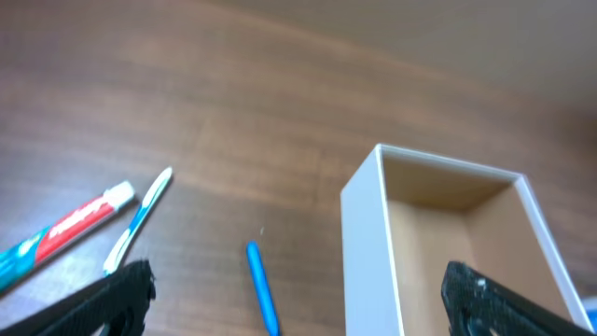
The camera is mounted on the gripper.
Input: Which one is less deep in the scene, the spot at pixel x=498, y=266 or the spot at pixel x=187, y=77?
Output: The spot at pixel x=498, y=266.
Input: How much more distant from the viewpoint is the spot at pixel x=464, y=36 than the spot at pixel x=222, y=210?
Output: ~0.218m.
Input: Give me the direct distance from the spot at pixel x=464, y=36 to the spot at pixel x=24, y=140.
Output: ~0.683m.
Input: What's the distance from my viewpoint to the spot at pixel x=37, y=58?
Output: ~0.390m.
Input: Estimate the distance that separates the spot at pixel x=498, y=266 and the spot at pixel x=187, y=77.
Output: ~0.475m.
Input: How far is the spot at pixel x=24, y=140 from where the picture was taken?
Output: ~0.327m.
